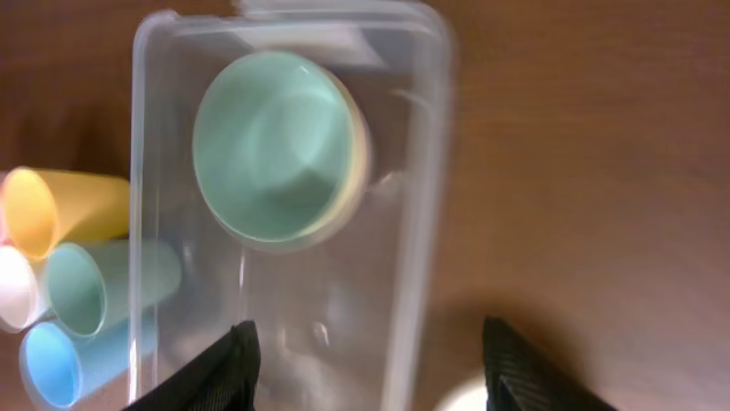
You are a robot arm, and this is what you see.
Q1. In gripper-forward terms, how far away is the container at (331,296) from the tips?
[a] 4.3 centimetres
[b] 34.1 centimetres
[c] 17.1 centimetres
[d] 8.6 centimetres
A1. c

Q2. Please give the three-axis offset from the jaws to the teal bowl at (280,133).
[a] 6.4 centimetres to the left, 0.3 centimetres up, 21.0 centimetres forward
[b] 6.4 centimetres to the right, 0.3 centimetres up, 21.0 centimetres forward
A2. a

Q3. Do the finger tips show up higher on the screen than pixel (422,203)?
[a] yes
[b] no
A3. b

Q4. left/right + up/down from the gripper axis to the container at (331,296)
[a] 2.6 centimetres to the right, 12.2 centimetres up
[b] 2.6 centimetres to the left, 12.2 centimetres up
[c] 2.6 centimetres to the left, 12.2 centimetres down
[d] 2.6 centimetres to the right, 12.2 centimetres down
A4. c

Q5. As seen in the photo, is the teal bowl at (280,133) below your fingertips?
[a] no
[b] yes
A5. a

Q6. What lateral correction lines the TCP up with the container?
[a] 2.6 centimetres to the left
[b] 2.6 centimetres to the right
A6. a

